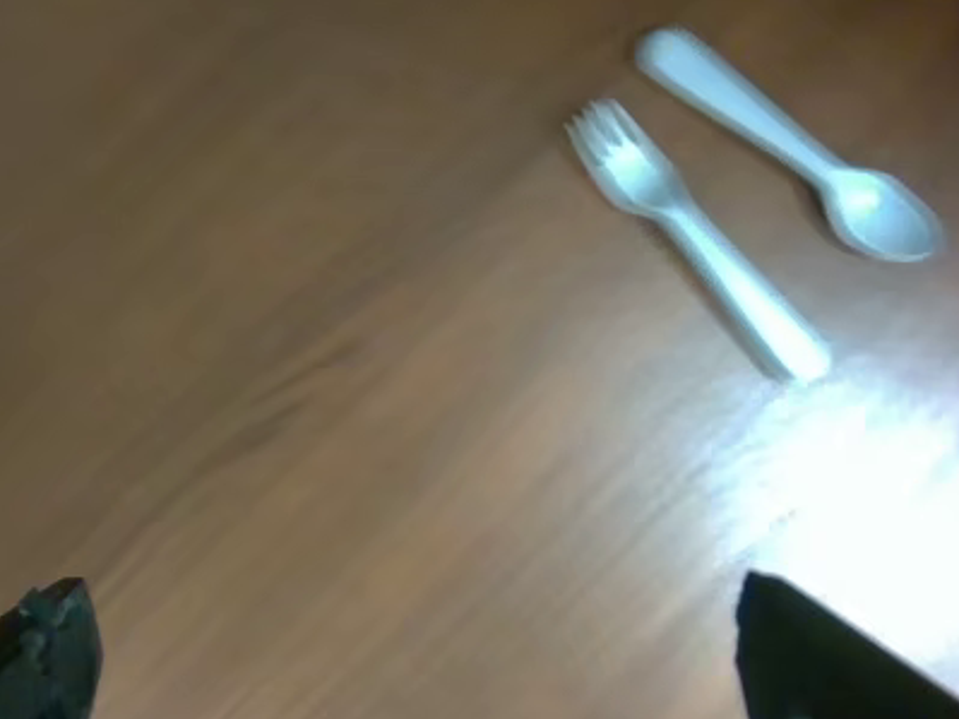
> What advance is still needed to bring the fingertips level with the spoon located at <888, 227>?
Around 27.3 centimetres forward.
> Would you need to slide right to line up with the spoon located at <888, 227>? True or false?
true
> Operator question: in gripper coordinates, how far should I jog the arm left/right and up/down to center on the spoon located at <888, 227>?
It's 22.3 centimetres right and 3.1 centimetres down.
